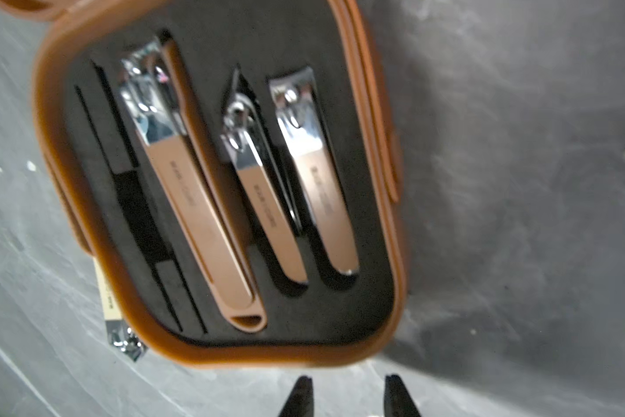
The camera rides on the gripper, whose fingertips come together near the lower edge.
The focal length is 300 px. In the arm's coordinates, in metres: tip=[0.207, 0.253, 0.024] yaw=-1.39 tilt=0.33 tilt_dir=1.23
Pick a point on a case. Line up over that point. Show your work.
Case: pixel (269, 20)
Going straight down, the gripper lands at: (348, 358)
Offset right in the image ≈ -0.017 m
Offset up in the image ≈ 0.100 m
Image right, in the arm's axes = (cos(yaw), sin(yaw)) = (cos(-1.39), sin(-1.39)) = (0.180, -0.984)
Image up, in the arm's axes = (-sin(yaw), cos(yaw)) = (0.984, 0.180)
Move = offset right × image right + offset up × image up = -0.017 × (0.180, -0.984) + 0.100 × (0.984, 0.180) = (0.095, 0.035) m
Goal = tip + move = (0.207, 0.253) + (0.095, 0.035) = (0.302, 0.288) m
Length of the move = √(0.095² + 0.035²) = 0.101 m
Lined up already (within 0.02 m)? 0.101 ≥ 0.02, so no
